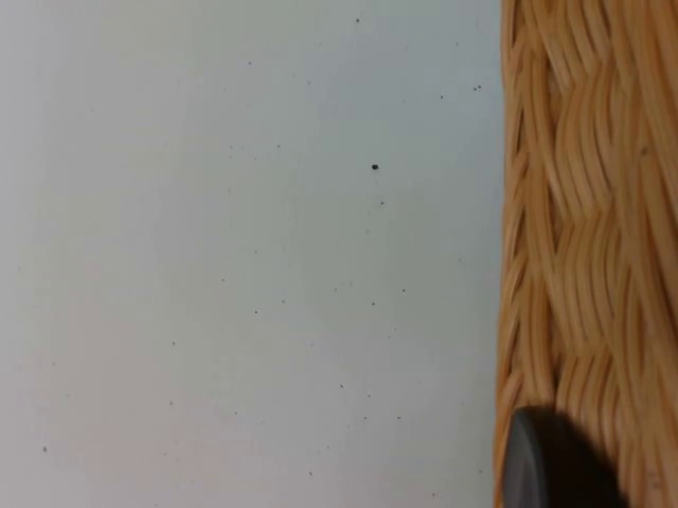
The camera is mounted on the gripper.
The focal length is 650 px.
Input: Tell me how far into the scene the surface at (349, 104) sits, measured from the camera.
Output: 24.4 cm
Input: need distance the surface at (374, 217) to the surface at (186, 351)
Output: 8.2 cm
Input: What's the range from the camera to the surface at (374, 217)?
Output: 23.9 cm
Input: Tell me: the surface at (15, 469) or the surface at (227, 126), which is nearer the camera?
Output: The surface at (15, 469)
